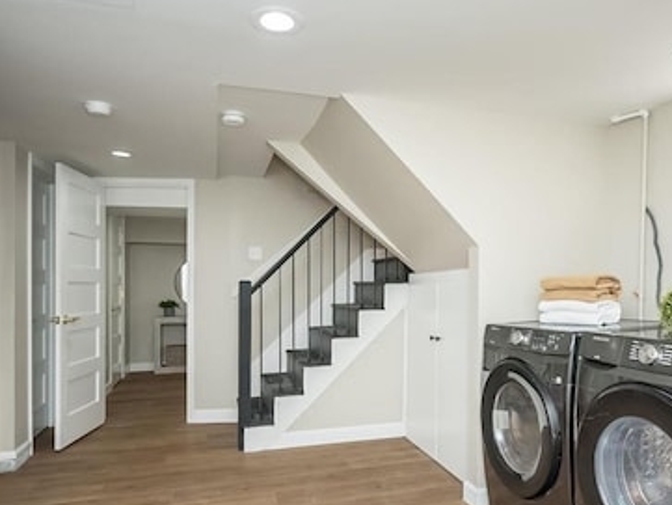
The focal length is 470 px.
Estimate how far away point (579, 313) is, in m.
2.080
